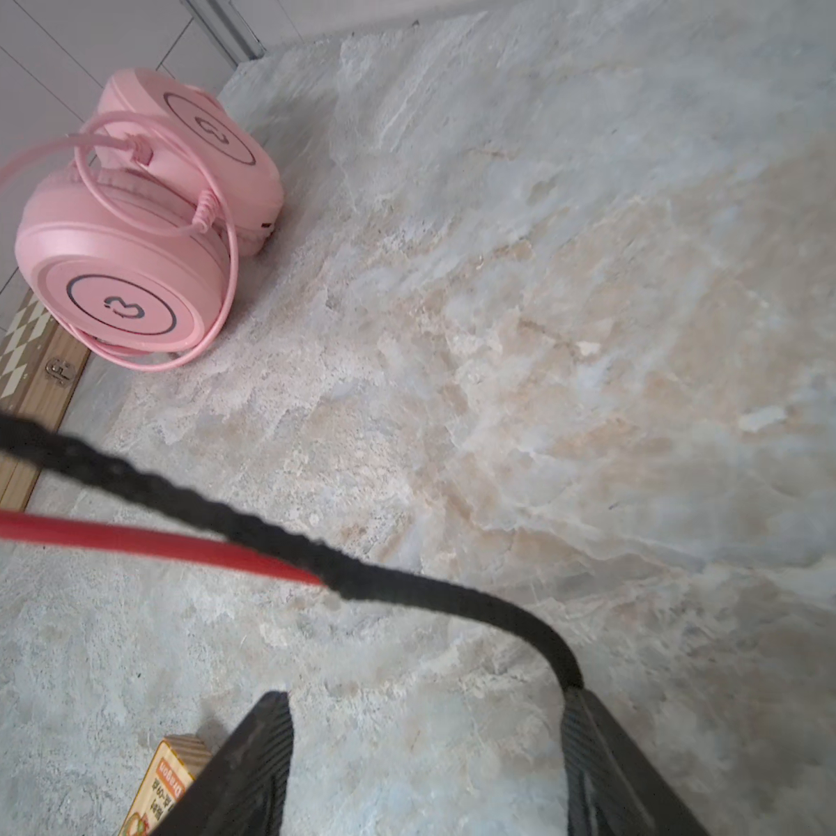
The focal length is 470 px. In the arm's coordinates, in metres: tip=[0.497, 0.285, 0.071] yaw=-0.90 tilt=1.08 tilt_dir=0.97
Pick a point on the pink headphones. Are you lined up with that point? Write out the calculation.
Pink headphones: at (134, 236)
Going straight down, the gripper lands at: (501, 725)
Error right in the picture ≈ -0.136 m
Error up in the picture ≈ 0.192 m
Picture right, in the arm's axes = (cos(yaw), sin(yaw)) = (cos(-0.90), sin(-0.90)) = (0.622, -0.783)
Picture up, in the arm's axes = (-sin(yaw), cos(yaw)) = (0.783, 0.622)
Move = error right × picture right + error up × picture up = -0.136 × (0.622, -0.783) + 0.192 × (0.783, 0.622) = (0.066, 0.226) m
New position = tip + move = (0.497, 0.285) + (0.066, 0.226) = (0.563, 0.511) m
Distance to move = √(0.066² + 0.226²) = 0.235 m
Lined up (within 0.02 m)? 0.235 ≥ 0.02, so no
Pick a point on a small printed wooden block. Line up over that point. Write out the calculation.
Small printed wooden block: at (31, 378)
Going straight down, the gripper lands at: (501, 725)
Error right in the picture ≈ -0.348 m
Error up in the picture ≈ 0.229 m
Picture right, in the arm's axes = (cos(yaw), sin(yaw)) = (cos(-0.90), sin(-0.90)) = (0.622, -0.783)
Picture up, in the arm's axes = (-sin(yaw), cos(yaw)) = (0.783, 0.622)
Move = error right × picture right + error up × picture up = -0.348 × (0.622, -0.783) + 0.229 × (0.783, 0.622) = (-0.037, 0.415) m
New position = tip + move = (0.497, 0.285) + (-0.037, 0.415) = (0.460, 0.700) m
Distance to move = √((-0.037)² + 0.415²) = 0.417 m
Lined up before the move (within 0.02 m)? 0.417 ≥ 0.02, so no
